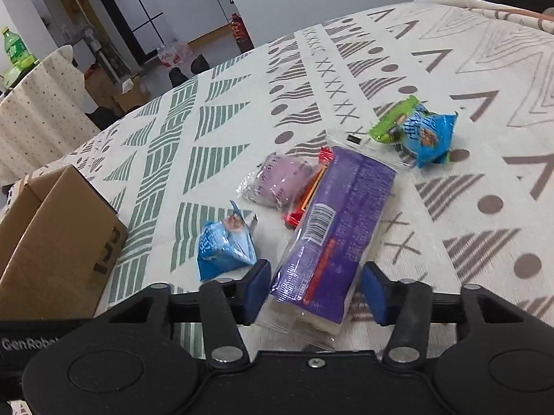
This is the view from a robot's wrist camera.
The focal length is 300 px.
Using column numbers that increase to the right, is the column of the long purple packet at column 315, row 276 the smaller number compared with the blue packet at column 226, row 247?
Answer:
no
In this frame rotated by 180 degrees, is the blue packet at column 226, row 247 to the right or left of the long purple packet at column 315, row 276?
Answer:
right
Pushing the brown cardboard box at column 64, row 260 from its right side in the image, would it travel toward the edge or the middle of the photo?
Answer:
the edge
